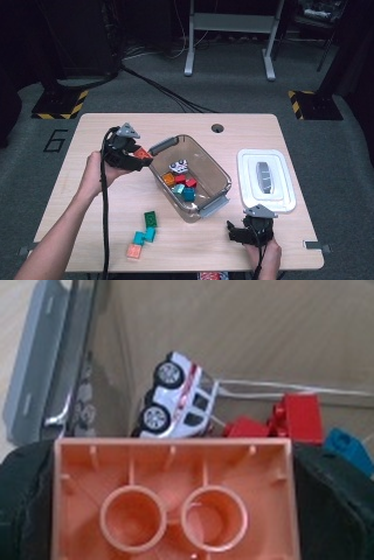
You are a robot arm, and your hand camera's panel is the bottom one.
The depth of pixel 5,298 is 35.7 centimetres.
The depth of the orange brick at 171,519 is 9.3 centimetres.
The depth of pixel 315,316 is 36.3 centimetres.
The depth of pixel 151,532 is 9.1 centimetres.
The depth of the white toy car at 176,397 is 26.8 centimetres.
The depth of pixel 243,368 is 33.6 centimetres.
